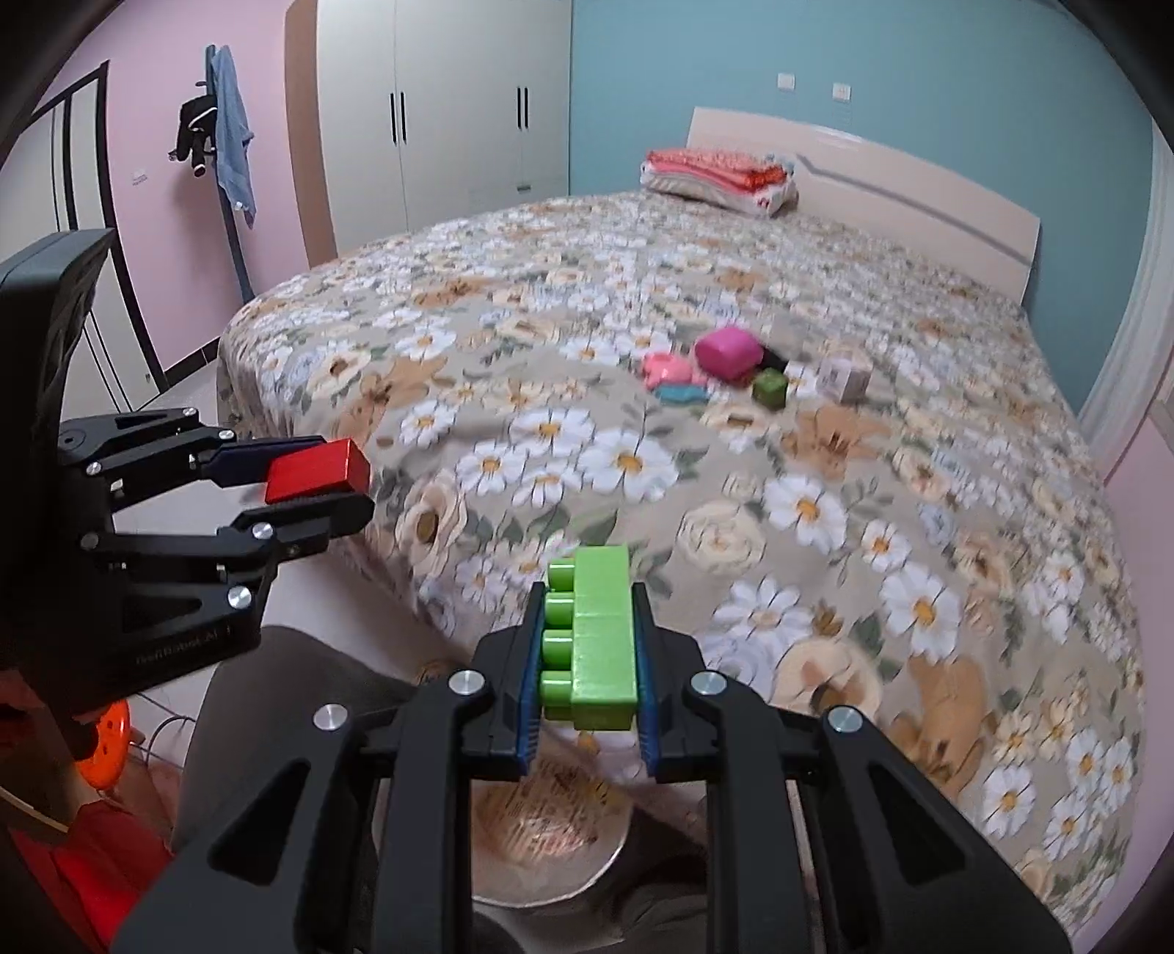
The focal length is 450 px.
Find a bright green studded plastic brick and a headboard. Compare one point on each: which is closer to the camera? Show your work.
Bright green studded plastic brick: pixel (588, 637), depth ~ 9.6 cm
Headboard: pixel (890, 194), depth ~ 132.4 cm
Depths: 9.6 < 132.4
Closer to the camera: bright green studded plastic brick
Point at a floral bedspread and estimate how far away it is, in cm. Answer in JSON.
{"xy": [915, 558], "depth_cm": 29.7}
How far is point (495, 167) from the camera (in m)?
2.03
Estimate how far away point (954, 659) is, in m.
0.23
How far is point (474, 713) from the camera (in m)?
0.07
